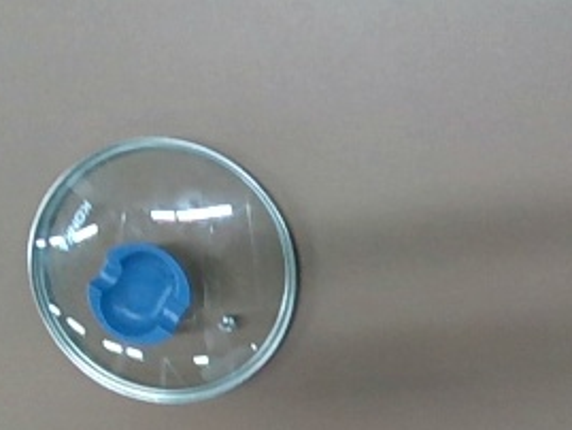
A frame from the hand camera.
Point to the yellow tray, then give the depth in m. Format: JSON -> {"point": null, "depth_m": null}
